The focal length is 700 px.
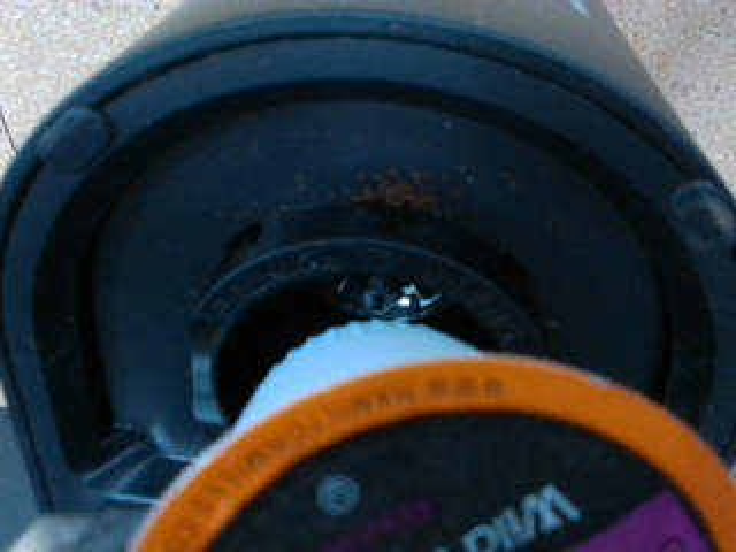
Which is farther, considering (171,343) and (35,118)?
(35,118)

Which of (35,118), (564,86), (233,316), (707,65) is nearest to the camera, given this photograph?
(564,86)

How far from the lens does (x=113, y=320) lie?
119mm

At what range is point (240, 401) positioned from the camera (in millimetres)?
122

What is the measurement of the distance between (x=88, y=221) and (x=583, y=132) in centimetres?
6.9

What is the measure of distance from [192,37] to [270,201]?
0.090 feet

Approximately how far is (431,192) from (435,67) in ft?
0.071

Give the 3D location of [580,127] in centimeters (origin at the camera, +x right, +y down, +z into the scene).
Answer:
(2.4, -1.7, 8.4)

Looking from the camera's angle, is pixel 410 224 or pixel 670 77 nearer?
pixel 410 224

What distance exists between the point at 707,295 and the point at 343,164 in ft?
0.171

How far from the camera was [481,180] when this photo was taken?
97mm

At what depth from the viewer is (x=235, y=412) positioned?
0.394 ft

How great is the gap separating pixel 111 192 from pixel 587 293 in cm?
7.0

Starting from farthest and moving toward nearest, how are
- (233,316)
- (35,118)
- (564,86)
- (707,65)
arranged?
(35,118), (707,65), (233,316), (564,86)

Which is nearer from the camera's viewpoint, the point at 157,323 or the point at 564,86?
the point at 564,86

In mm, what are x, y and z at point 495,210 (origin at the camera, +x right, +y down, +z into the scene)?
(16, -9, 100)

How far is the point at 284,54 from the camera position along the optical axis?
8.1 centimetres

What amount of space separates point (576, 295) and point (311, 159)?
0.044m

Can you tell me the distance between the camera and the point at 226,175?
10.0 centimetres

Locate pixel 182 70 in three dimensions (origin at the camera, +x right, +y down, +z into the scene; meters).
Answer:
(-0.023, -0.024, 0.083)

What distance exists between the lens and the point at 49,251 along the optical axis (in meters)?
0.102

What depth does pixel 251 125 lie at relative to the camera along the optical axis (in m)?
0.094

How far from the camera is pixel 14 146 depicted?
40.4cm
